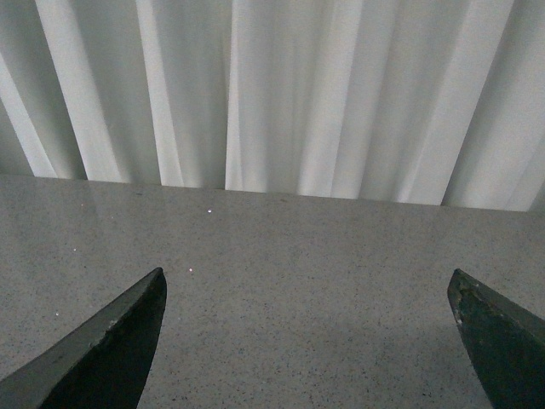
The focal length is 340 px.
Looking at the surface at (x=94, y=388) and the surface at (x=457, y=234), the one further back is the surface at (x=457, y=234).
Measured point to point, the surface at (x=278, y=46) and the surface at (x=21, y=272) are 506 mm apart.
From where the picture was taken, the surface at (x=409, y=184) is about 650 mm away.
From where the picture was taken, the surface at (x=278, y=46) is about 544 mm away.
